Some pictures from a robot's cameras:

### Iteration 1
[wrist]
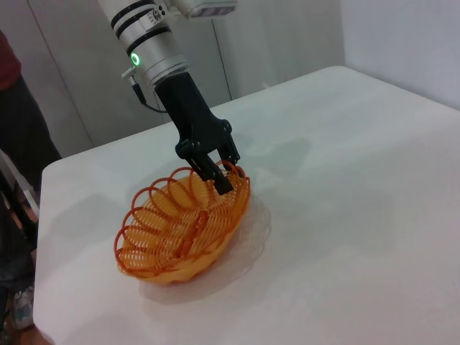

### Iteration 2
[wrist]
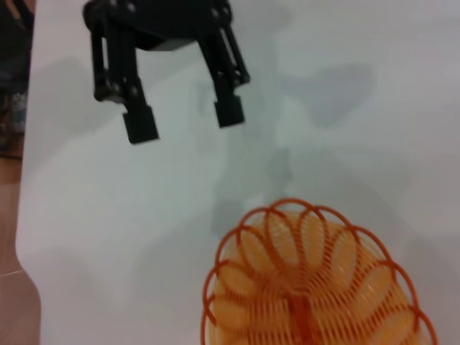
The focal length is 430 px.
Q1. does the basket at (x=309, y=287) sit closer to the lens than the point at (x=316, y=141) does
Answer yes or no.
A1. Yes.

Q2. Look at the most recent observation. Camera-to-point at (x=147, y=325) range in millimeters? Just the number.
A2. 321

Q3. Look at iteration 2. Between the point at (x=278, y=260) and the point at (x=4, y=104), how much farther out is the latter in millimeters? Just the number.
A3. 1228

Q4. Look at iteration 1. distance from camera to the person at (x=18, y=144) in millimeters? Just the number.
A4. 1272

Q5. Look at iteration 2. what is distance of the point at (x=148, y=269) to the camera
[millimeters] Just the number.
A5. 345

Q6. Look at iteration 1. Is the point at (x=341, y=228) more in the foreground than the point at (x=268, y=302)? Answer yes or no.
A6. No.

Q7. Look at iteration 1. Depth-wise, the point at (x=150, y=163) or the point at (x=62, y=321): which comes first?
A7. point at (x=62, y=321)

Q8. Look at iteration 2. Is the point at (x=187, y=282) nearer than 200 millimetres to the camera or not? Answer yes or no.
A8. No.

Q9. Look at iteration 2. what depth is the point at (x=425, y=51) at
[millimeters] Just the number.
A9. 479

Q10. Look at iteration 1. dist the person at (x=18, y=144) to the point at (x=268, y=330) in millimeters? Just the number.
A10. 1139

